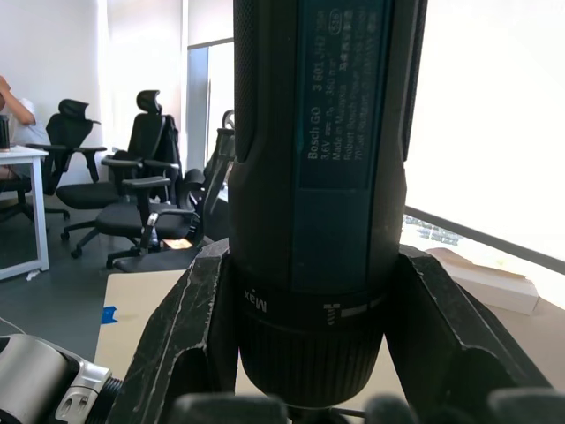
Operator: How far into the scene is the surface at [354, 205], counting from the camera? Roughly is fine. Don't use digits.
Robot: Six centimetres
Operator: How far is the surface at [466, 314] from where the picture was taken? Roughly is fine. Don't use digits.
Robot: Six centimetres
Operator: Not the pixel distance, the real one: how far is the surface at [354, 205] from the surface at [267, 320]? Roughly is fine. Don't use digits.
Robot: Three centimetres
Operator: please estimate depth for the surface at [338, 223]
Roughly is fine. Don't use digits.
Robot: Six centimetres
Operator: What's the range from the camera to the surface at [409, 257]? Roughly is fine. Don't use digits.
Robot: Eight centimetres
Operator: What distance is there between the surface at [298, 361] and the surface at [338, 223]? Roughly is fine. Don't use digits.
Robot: Three centimetres
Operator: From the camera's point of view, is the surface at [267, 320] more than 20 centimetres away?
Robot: No
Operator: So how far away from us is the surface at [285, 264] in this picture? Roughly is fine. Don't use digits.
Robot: Seven centimetres
